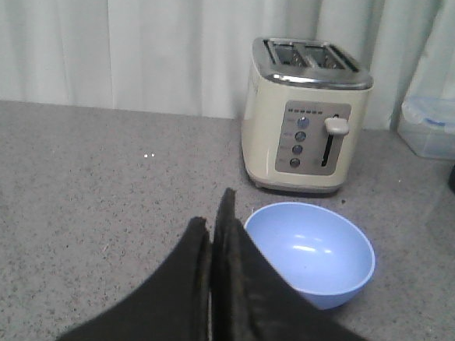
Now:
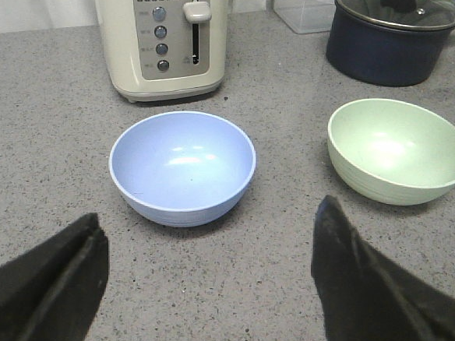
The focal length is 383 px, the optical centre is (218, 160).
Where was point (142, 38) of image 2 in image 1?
[284, 138]
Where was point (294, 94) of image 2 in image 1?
[412, 212]
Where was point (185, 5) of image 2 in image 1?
[327, 119]
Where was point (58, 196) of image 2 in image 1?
hidden
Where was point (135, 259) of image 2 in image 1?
hidden
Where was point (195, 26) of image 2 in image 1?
[331, 136]
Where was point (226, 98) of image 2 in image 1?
[343, 201]
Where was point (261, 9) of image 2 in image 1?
[384, 129]
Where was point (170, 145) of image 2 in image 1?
[290, 230]
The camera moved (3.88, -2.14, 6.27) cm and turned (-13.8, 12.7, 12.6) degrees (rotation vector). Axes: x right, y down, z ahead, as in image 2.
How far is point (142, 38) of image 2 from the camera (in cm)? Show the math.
Same point in image 1: (284, 138)
Lens distortion: small
With the camera's turn undone = (284, 138) rotated by (13.8, -12.7, -12.6) degrees = (183, 38)
Disparity in x = 183 - 142 = 41 px
Pixels from centre = 183 - 218 = -35 px
Depth = (focal length * move right - pixels from centre * move ahead) / disparity = (383 * 3.88 - (-35) * 6.27) / 41 = (1486.04 - (-219.45)) / 41 = 1705.49 / 41 = 41.6 cm
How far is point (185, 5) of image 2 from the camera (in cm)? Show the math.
Same point in image 1: (327, 119)
Lens distortion: small
With the camera's turn undone = (327, 119) rotated by (13.8, -12.7, -12.6) degrees = (221, 10)
Disparity in x = 221 - 185 = 36 px
Pixels from centre = 221 - 218 = 3 px
Depth = (focal length * move right - pixels from centre * move ahead) / disparity = (383 * 3.88 - 3 * 6.27) / 36 = (1486.04 - 18.81) / 36 = 1467.23 / 36 = 40.8 cm
